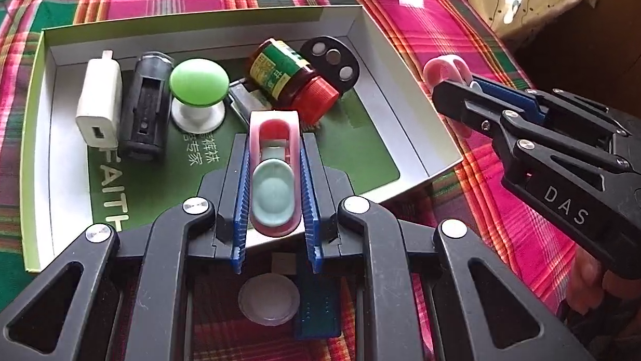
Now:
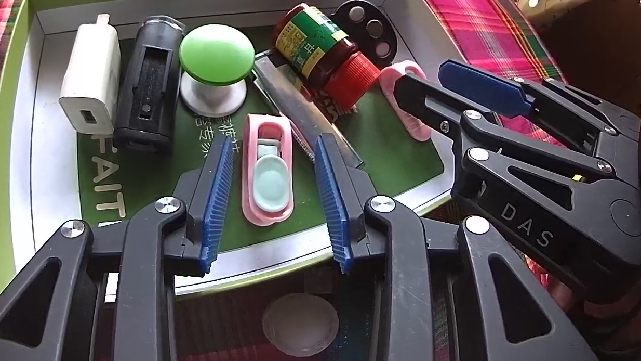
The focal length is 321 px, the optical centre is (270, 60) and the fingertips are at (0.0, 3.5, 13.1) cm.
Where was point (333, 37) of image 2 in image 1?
[297, 64]
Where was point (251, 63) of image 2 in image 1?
[227, 90]
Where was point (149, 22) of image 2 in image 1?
[145, 57]
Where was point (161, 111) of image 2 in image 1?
[156, 127]
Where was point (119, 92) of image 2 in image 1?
[121, 113]
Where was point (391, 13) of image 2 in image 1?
[355, 41]
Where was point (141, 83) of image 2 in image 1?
[139, 105]
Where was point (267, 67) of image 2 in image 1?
[241, 92]
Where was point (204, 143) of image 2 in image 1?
[190, 154]
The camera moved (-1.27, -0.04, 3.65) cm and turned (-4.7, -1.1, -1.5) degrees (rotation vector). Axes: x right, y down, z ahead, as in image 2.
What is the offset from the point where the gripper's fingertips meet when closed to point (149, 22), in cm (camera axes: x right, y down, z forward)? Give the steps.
Match in image 1: (145, 57)
Lens distortion: small
With the camera's turn undone = (145, 57) rotated by (4.7, 1.1, 1.5) degrees = (152, 28)
Disparity in y = 28 − 22 = 6 px, too small to triangulate
Estimated depth ≈ 15.2 cm
Right of the camera ≈ -6.1 cm
Down from the camera ≈ -1.9 cm
From the fingertips = (right, down, depth) − fingertips = (-6.1, -1.9, 15.2) − (0.0, 3.5, 13.1) = (-6.1, -5.4, 2.1) cm
Between the fingers? no
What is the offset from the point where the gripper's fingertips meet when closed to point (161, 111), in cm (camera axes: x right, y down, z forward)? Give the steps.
Match in image 1: (156, 127)
Lens distortion: too large to triangulate
Estimated depth ≈ 12.8 cm
Right of the camera ≈ -4.6 cm
Down from the camera ≈ 2.1 cm
From the fingertips = (right, down, depth) − fingertips = (-4.6, 2.1, 12.8) − (0.0, 3.5, 13.1) = (-4.6, -1.4, -0.3) cm
Between the fingers? maybe
